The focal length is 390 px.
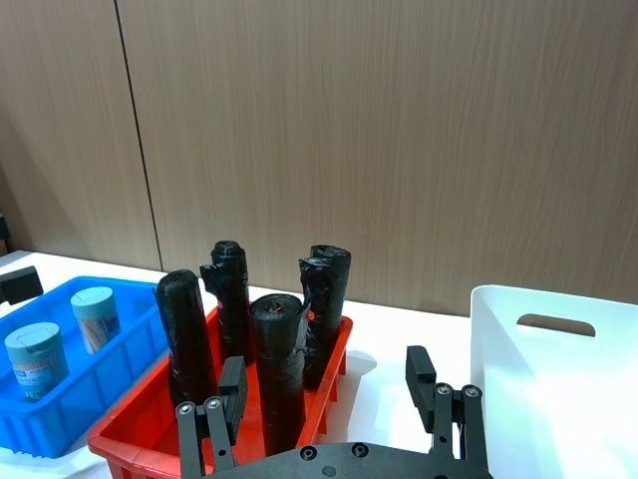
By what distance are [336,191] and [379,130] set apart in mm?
111

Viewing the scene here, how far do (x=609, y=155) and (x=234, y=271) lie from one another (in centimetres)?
47.5

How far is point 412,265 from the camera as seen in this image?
0.608m

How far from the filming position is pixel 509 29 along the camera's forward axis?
0.463 metres

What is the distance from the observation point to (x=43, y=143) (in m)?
0.751

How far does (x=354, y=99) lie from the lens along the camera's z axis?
548 mm

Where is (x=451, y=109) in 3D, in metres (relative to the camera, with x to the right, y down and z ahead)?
(0.176, -0.172, 0.514)

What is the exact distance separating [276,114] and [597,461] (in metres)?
0.563

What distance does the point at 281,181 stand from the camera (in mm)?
627

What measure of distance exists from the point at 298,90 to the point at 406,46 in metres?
0.159

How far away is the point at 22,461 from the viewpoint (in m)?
0.379

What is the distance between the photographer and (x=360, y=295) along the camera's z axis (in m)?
0.656

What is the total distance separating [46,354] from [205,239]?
340mm

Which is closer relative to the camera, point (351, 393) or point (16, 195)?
point (351, 393)

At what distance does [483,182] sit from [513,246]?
0.103 meters

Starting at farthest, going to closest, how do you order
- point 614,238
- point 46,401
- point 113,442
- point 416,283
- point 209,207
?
point 209,207
point 416,283
point 614,238
point 46,401
point 113,442

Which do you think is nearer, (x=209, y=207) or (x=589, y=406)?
(x=589, y=406)

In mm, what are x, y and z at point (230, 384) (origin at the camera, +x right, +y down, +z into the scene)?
(-33, 55, 148)

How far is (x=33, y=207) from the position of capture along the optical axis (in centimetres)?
82.1

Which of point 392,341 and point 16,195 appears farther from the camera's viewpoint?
point 16,195

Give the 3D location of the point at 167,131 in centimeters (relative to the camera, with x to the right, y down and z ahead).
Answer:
(-25.2, -18.4, 66.0)

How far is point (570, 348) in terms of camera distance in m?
0.444

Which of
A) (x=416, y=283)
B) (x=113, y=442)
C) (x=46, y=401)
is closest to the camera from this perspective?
(x=113, y=442)
